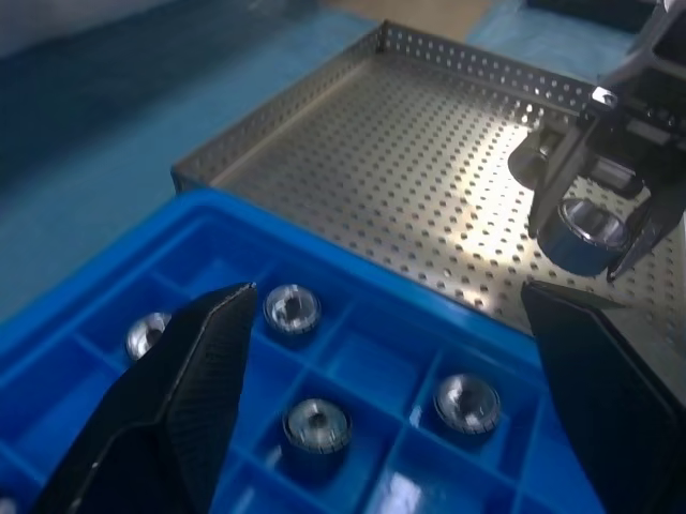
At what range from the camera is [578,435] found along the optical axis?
7.8cm

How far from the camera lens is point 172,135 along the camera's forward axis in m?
0.404

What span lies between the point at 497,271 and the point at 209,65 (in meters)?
0.412

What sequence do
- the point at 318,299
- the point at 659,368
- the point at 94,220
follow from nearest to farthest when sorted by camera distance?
the point at 659,368, the point at 318,299, the point at 94,220

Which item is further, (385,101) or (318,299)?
(385,101)

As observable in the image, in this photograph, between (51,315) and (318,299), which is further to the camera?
(318,299)

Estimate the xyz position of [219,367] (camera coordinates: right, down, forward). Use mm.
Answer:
(-23, 19, 77)

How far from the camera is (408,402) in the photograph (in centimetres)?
23.2

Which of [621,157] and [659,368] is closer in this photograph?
[659,368]

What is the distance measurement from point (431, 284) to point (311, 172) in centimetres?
15.6

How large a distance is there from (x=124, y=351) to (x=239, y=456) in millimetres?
92

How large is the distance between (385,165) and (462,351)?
0.751ft

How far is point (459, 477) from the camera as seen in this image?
0.653ft

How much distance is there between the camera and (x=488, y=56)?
1.742ft

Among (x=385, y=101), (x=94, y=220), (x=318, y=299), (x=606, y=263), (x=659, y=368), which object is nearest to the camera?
(x=659, y=368)

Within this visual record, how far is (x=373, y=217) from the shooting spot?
1.166 ft

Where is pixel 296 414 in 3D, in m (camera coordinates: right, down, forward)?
(-0.024, 0.075, 0.206)

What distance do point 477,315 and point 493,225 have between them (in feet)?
0.537

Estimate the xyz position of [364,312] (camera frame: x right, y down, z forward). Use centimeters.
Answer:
(1.2, 2.9, 24.6)

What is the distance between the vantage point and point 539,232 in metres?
0.207

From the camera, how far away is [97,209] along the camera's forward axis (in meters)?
0.332

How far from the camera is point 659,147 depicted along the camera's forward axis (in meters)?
0.206

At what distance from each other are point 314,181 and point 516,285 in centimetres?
19.1
